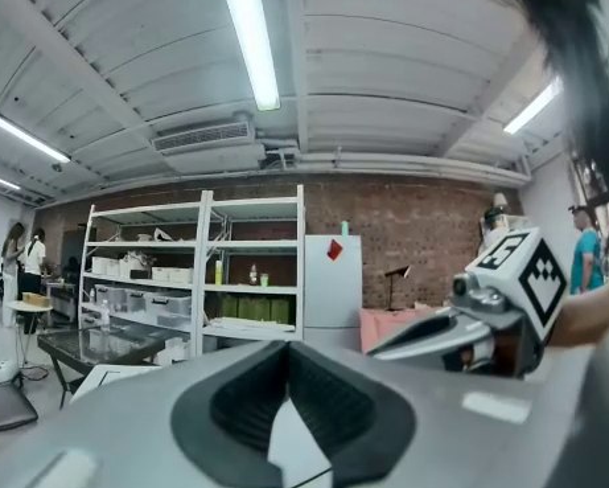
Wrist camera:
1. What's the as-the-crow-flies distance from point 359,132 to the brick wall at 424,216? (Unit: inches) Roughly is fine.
Looks like 56 inches.
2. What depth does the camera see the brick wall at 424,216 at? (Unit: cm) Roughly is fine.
Around 257 centimeters.
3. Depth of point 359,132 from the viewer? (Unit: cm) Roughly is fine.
I'd say 236 centimeters.
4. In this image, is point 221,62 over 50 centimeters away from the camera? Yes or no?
yes
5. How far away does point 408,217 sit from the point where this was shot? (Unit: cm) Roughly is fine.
257 centimeters, roughly.
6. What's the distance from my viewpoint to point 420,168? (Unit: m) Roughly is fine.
The depth is 2.44 meters.
